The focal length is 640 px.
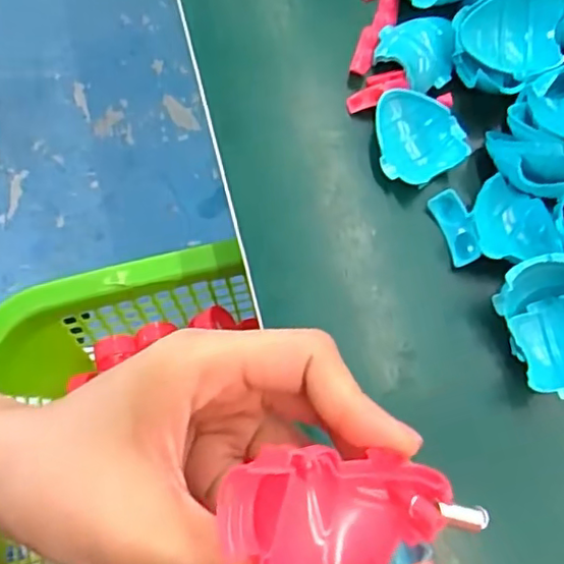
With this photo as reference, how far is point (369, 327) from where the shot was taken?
0.274m

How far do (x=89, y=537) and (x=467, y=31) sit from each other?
0.831 feet

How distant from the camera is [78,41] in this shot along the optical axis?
4.000 ft

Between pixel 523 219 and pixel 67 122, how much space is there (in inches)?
40.74

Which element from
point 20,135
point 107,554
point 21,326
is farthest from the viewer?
point 20,135

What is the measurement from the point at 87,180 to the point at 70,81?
20.5 centimetres

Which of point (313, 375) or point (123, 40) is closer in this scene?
point (313, 375)

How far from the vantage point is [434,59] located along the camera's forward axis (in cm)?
30.2

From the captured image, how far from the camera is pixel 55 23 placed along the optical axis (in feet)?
4.017

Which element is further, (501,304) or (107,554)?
(501,304)

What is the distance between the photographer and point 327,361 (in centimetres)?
18.5

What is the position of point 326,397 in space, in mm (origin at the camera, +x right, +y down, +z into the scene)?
(13, 33, 182)

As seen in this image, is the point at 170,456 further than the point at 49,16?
No

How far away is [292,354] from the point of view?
185 mm

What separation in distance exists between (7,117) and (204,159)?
361 millimetres

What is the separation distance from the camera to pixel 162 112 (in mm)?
1161

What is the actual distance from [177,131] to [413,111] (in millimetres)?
913

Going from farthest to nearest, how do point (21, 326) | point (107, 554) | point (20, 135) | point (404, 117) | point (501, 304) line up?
point (20, 135) > point (21, 326) > point (404, 117) > point (501, 304) > point (107, 554)

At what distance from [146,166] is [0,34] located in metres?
0.411

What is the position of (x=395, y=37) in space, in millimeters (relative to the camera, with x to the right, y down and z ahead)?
(54, -116, 301)

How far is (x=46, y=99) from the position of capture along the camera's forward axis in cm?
116.4

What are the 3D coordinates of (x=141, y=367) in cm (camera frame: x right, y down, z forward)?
(-4.1, 2.5, 18.9)

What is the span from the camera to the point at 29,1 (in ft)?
4.037
